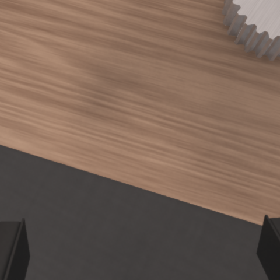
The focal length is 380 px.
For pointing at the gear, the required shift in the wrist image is up.
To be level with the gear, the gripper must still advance 10 cm.
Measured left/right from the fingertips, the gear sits 7 cm to the right.
